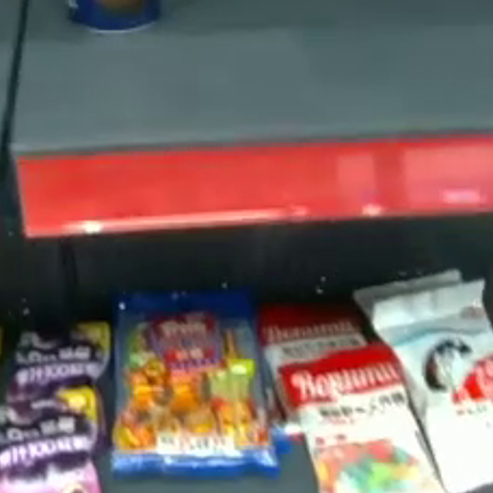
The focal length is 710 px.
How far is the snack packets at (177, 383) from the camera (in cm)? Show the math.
True size: about 15.3 cm
Endpoints: (115, 383), (267, 383)
Apparent size = 267 - 115 = 152 px
Depth = focal length * true size / apparent size = 710 * 15.3 / 152 = 71.5 cm
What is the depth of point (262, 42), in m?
0.45
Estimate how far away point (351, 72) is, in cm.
41.5
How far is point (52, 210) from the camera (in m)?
0.37
